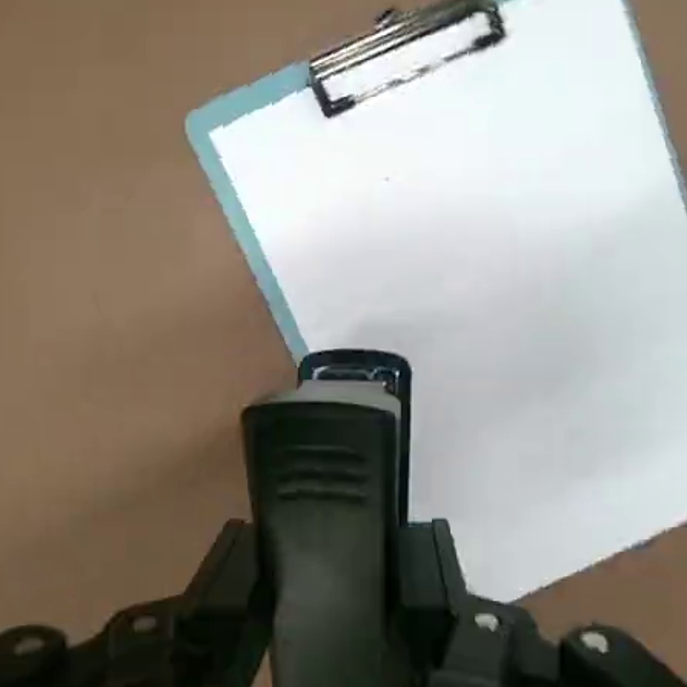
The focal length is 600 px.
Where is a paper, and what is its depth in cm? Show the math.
Position in the image: (484, 223)
Endpoints: (415, 81), (614, 552)
Size in the image = sqrt((614 - 415)^2 + (552 - 81)^2) = 511 px
Real size ≈ 28.0 cm
Depth = focal length * real size / size in the image = 600 * 28.0 / 511 = 32.9 cm
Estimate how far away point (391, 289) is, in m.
0.304
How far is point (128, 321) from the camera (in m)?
0.298
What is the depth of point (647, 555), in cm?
34.8
